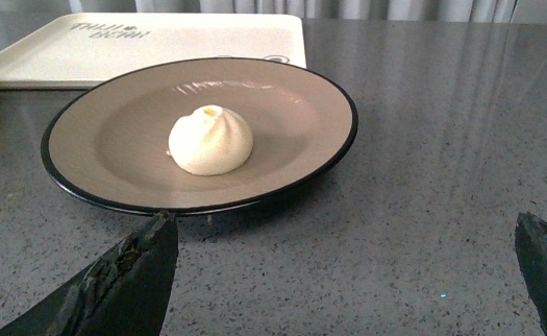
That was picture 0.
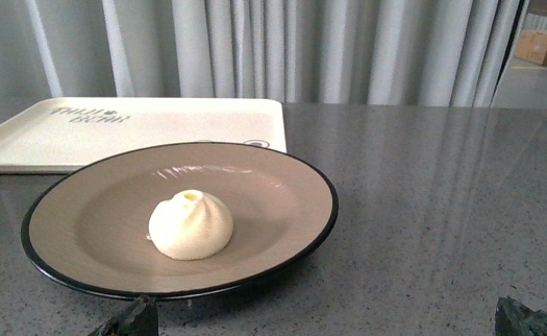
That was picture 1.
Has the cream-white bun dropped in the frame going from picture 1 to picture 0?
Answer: no
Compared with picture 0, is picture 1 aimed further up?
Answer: yes
